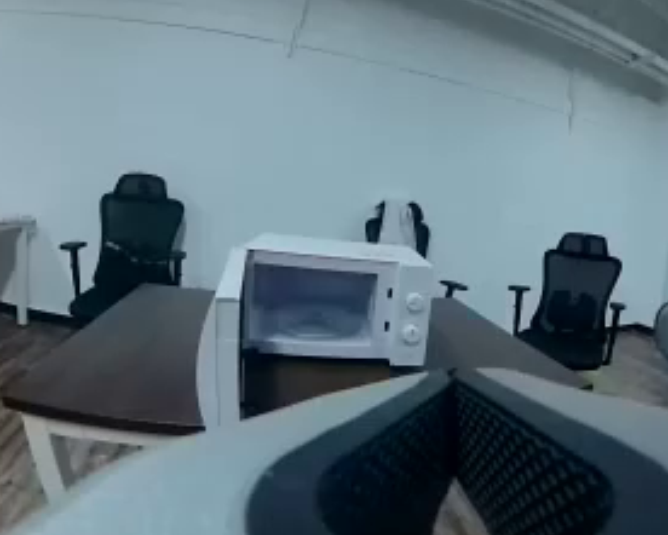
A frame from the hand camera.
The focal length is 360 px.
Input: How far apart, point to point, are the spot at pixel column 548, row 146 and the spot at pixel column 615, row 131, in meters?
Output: Straight line: 0.908 meters.
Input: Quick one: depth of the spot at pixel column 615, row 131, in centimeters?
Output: That's 261.5 centimeters.
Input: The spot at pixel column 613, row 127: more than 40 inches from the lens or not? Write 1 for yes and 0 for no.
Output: 1
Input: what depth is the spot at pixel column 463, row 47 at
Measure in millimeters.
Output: Around 2356 millimeters.
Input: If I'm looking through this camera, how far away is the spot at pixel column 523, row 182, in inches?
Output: About 102.7 inches.
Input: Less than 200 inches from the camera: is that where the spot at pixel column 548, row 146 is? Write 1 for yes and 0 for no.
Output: 1
